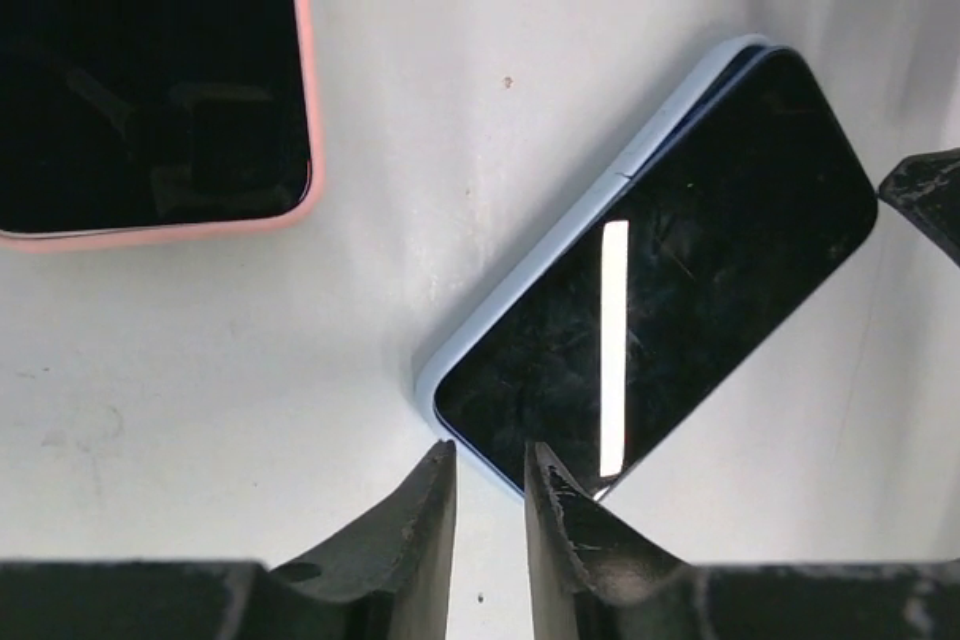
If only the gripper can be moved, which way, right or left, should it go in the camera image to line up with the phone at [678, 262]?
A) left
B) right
B) right
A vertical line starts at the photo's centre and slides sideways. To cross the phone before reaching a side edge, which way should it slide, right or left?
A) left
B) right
B) right
